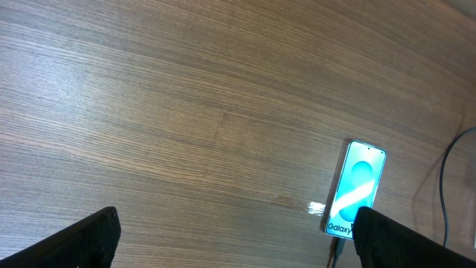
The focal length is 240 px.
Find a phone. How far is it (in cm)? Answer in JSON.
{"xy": [364, 159], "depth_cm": 36.6}
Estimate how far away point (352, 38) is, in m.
0.36
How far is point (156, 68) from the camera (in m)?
0.29
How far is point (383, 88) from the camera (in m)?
0.38
